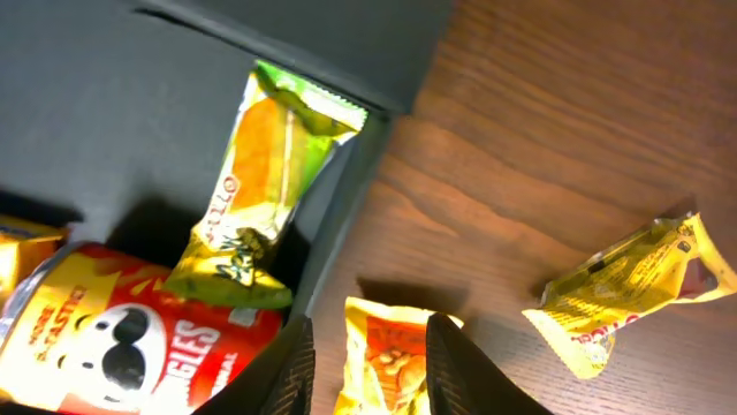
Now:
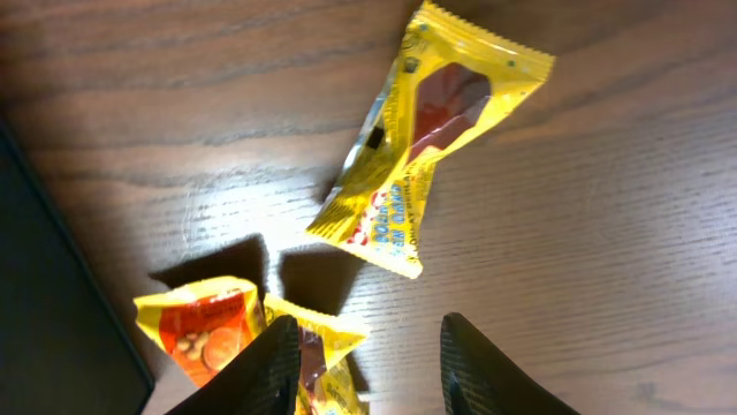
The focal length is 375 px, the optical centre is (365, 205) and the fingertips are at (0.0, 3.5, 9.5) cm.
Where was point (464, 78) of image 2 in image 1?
[705, 271]
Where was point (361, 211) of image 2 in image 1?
[605, 319]
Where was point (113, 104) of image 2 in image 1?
[458, 149]
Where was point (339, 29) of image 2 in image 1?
[626, 191]
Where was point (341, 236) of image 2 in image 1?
[573, 329]
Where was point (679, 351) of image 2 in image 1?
out of view
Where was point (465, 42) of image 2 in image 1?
[706, 247]
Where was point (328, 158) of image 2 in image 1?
[558, 263]
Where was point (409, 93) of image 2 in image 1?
[681, 264]
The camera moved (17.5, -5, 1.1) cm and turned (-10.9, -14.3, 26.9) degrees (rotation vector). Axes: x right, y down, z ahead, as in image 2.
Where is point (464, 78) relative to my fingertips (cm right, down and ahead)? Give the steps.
In image 1: (705, 271)
Lens distortion: small
Corrected for the turn = (705, 271) rotated by (10.9, 14.3, -26.9) degrees = (916, -38)
Shift in x = 916 - 464 = 452 px
Pixels from centre = 916 - 365 = 551 px
Depth = (focal length * move right - pixels from centre * move ahead) / shift = (375 * 17.5 - 551 * 1.1) / 452 = (6562.5 - 606.1) / 452 = 5956.4 / 452 = 13.2 cm
Right of the camera = (x - centre x) * depth / focal length = (464 - 365) * 13.2 / 375 = 3.5 cm
Down from the camera = (y - centre y) * depth / focal length = (78 - 205) * 13.2 / 375 = -4.5 cm
From the fingertips = (right, down, depth) - fingertips = (3.5, -4.5, 13.2) - (0.0, 3.5, 9.5) = (3.5, -8.0, 3.7) cm
Would closing now pinch that exact spot? no
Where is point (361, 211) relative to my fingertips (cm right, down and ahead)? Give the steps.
In image 1: (605, 319)
Lens distortion: small
Corrected for the turn = (605, 319) rotated by (10.9, 14.3, -26.9) degrees = (776, 93)
Shift in x = 776 - 361 = 415 px
Pixels from centre = 776 - 365 = 411 px
Depth = (focal length * move right - pixels from centre * move ahead) / shift = (375 * 17.5 - 411 * 1.1) / 415 = (6562.5 - 452.1) / 415 = 6110.4 / 415 = 14.7 cm
Right of the camera = (x - centre x) * depth / focal length = (361 - 365) * 14.7 / 375 = -0.2 cm
Down from the camera = (y - centre y) * depth / focal length = (211 - 205) * 14.7 / 375 = 0.2 cm
From the fingertips = (right, down, depth) - fingertips = (-0.2, 0.2, 14.7) - (0.0, 3.5, 9.5) = (-0.2, -3.3, 5.2) cm
Would closing now pinch that exact spot? no
